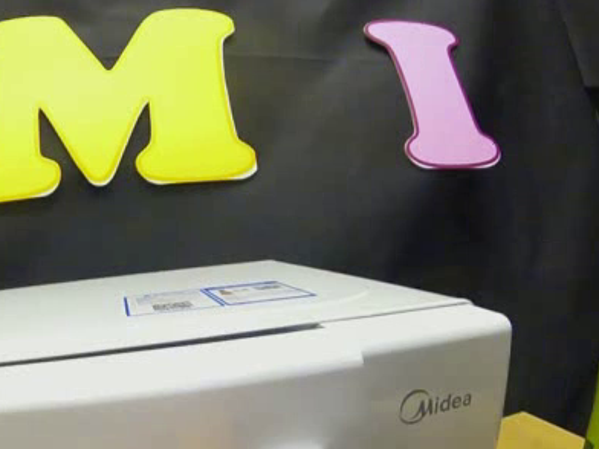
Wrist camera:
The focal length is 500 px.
camera proximity pixel 495,136 vs pixel 3,35: pixel 3,35
pixel 535,17 range from camera: 74.0 cm
distant one of pixel 168,223, pixel 332,356: pixel 168,223
